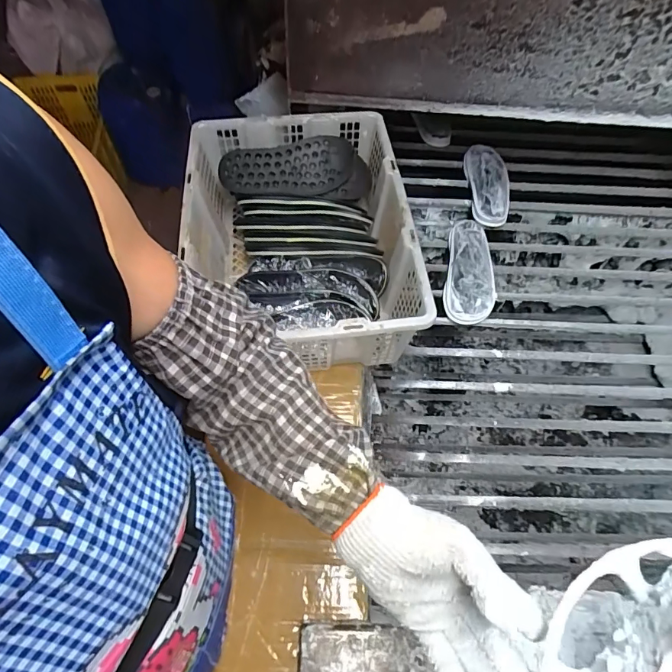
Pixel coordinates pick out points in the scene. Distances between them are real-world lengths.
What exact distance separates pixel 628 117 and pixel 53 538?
41.09 inches

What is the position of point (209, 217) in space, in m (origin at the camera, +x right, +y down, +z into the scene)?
(-0.223, -0.209, 0.770)

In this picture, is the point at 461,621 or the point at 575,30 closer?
the point at 461,621

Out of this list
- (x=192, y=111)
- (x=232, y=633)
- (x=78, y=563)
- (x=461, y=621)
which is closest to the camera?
(x=78, y=563)

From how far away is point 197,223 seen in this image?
77.8cm

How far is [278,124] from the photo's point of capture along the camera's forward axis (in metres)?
0.80

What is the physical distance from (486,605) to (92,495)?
269mm

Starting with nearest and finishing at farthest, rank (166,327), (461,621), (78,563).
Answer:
(78,563)
(166,327)
(461,621)

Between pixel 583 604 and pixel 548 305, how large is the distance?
89.2 centimetres

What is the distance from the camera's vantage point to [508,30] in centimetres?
72.5

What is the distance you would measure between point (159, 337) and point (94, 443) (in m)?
0.10

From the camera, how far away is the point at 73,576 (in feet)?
0.73

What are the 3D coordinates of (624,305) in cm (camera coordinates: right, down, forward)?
(78.8, -8.3, 119.5)

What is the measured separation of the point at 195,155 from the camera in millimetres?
727

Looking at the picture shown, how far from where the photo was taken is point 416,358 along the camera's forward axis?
4.627 ft

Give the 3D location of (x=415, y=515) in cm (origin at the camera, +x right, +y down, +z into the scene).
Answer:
(6.3, 14.3, 34.9)

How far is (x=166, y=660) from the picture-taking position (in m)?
0.32

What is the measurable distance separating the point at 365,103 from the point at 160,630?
835 mm

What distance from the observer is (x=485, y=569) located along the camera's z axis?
31.6 cm

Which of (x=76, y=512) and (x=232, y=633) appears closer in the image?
(x=76, y=512)

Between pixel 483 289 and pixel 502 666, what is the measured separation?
62.8 cm

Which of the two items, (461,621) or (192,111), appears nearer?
(461,621)

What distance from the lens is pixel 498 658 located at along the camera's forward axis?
0.35 metres
